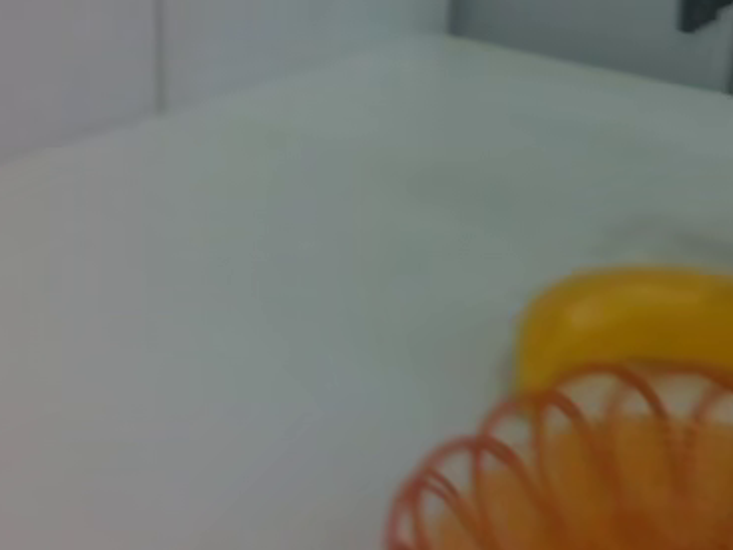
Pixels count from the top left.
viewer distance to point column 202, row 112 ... 29.7 inches
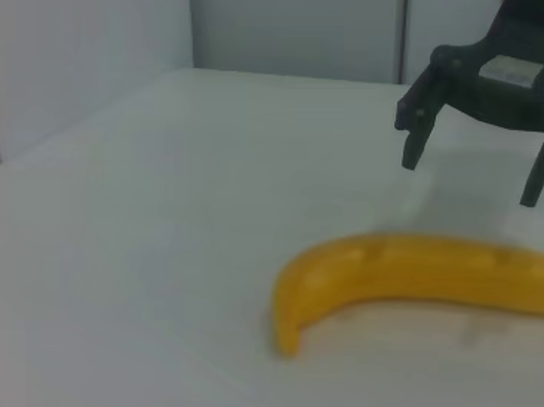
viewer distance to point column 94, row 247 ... 24.0 inches
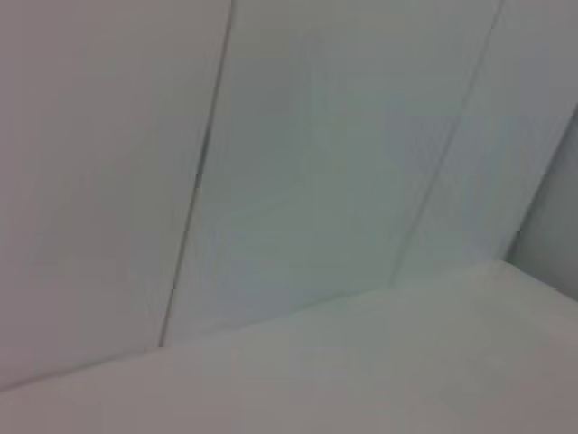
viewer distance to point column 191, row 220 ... 19.6 inches
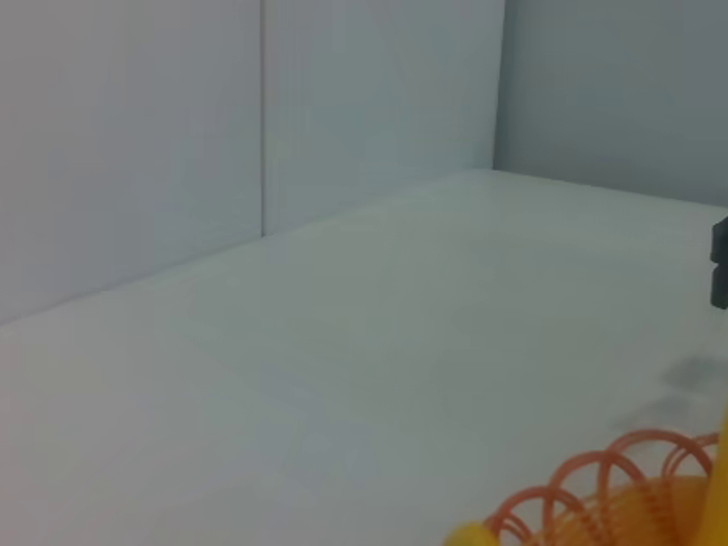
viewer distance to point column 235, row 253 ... 28.2 inches
